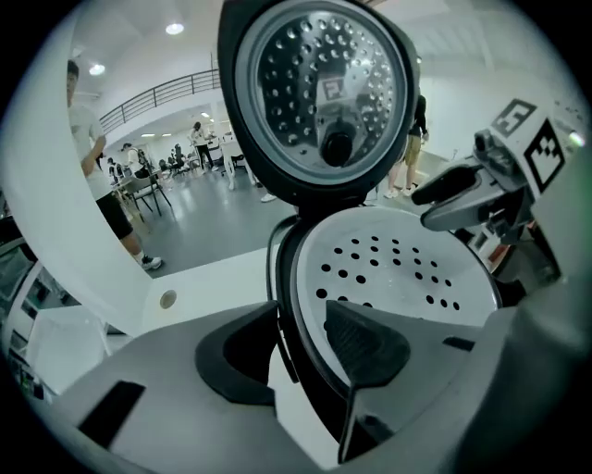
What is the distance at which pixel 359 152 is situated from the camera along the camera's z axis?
6.81 inches

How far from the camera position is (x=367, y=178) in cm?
19.6

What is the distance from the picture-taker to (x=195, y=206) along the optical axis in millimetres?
1887

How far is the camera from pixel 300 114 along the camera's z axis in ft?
0.381

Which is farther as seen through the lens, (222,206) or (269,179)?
(222,206)

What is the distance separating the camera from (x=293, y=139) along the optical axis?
0.132 meters

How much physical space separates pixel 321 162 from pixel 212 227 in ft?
5.642

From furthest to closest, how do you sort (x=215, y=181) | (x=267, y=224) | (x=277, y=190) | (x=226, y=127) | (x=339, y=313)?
1. (x=226, y=127)
2. (x=215, y=181)
3. (x=267, y=224)
4. (x=277, y=190)
5. (x=339, y=313)

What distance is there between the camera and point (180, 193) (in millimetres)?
2357

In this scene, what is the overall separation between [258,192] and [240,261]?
195.3 cm

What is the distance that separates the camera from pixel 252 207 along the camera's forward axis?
178.1 cm

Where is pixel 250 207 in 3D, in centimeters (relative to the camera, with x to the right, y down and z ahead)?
(-65.4, -35.9, 179.2)

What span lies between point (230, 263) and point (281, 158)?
1.125 ft

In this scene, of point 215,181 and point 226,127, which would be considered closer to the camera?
point 215,181

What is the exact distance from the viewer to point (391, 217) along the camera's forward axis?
0.162 meters

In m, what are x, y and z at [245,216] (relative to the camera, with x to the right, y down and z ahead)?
(-0.662, -0.228, 1.654)

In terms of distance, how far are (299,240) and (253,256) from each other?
11.49 inches

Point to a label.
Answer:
[331,89]
